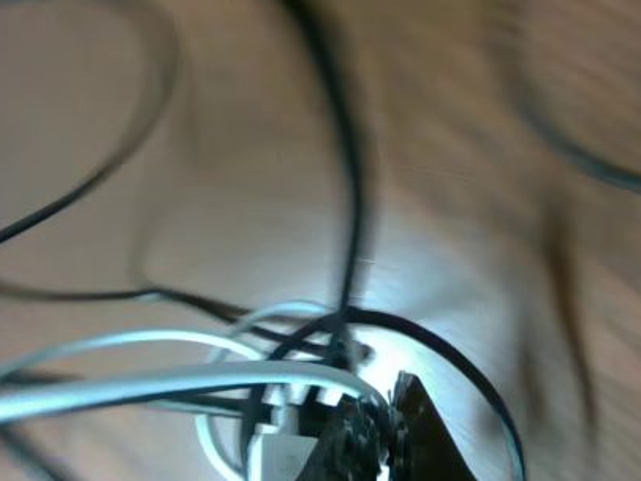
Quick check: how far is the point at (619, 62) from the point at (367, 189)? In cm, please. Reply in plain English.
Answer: approx 10.3 cm
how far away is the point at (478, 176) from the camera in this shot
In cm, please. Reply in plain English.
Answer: That's 19.2 cm.
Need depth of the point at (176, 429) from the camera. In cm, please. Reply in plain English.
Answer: Around 26.4 cm.
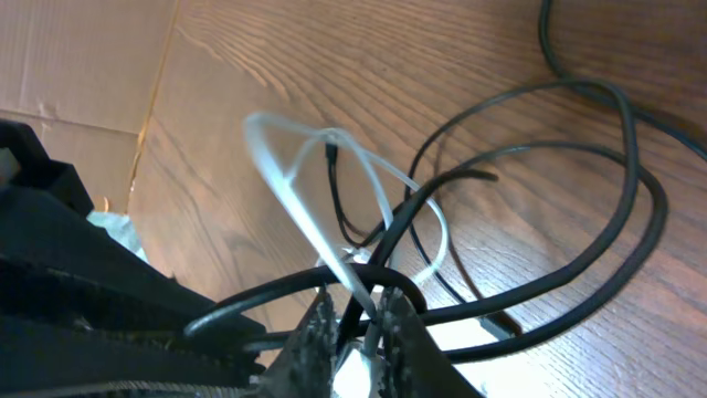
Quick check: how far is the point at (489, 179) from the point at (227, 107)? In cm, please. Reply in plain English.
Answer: approx 43.3 cm
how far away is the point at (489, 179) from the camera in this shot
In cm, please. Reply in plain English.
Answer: That's 25.5 cm.
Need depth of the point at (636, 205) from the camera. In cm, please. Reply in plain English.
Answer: Around 19.6 cm.
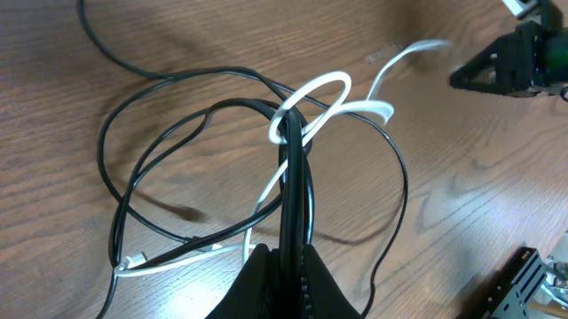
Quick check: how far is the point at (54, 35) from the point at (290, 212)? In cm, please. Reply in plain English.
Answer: approx 29.6 cm
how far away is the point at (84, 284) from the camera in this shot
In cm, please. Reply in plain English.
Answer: That's 25.0 cm.
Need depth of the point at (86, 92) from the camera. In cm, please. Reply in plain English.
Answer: Around 26.3 cm.
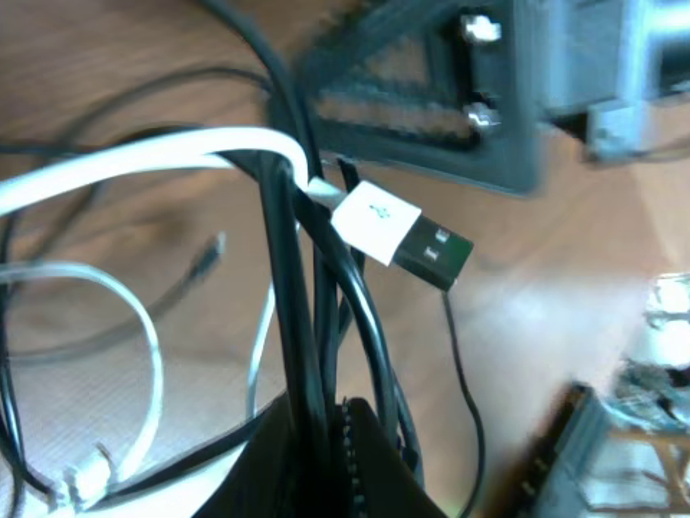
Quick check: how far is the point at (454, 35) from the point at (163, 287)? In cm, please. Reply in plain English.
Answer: approx 23.1 cm
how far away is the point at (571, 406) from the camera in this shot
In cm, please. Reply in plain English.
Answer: That's 52.7 cm.
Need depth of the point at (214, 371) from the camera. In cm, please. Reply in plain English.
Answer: Around 29.6 cm.
